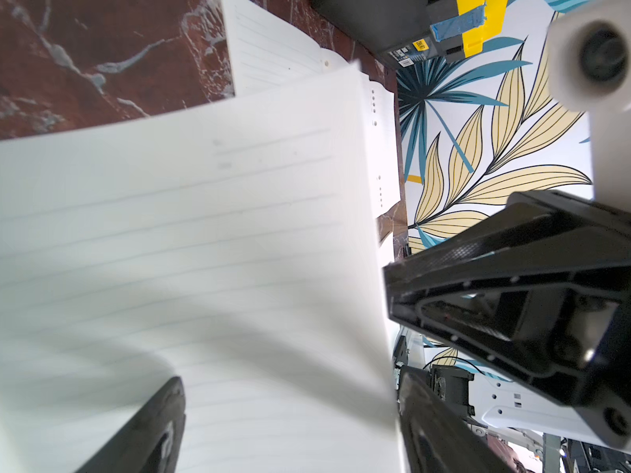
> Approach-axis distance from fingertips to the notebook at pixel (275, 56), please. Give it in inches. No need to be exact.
9 in
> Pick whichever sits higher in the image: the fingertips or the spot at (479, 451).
the fingertips
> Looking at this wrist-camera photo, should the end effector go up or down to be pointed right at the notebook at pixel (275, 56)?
up
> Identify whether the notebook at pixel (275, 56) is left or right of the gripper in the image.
left
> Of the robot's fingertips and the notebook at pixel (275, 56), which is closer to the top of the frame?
the notebook at pixel (275, 56)
